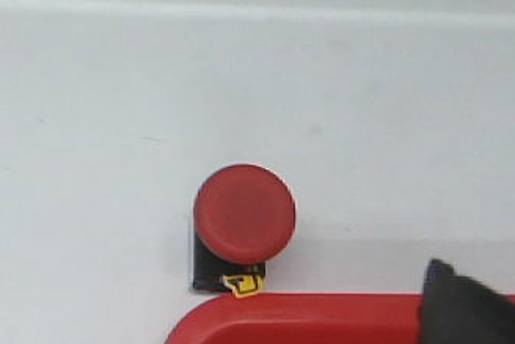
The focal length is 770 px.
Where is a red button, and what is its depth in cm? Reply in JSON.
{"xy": [244, 208], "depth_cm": 28.6}
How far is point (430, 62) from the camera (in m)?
0.404
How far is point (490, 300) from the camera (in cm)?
9.5
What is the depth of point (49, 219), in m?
0.357
